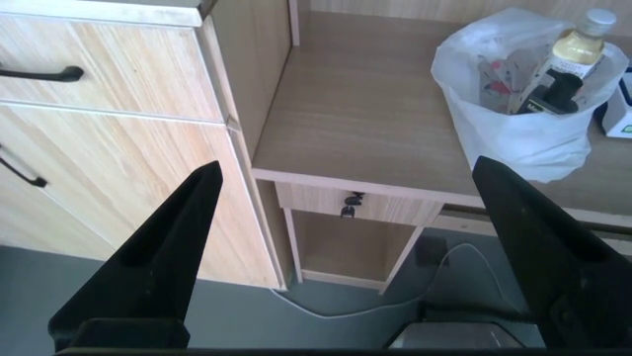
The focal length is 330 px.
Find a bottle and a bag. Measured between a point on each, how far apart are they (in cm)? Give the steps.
Bottle: at (574, 57), depth ≈ 46.9 cm
Bag: at (488, 57), depth ≈ 63.8 cm
Offset in the image plane ≈ 7.4 cm
Depth offset = 63.8 − 46.9 = 16.9 cm
Total distance = √(offset in the image plane² + depth offset²) = √(7.4² + 16.9²) = 18.4 cm
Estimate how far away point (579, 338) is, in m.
0.078
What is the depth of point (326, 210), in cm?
61.0
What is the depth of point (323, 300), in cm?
109.3
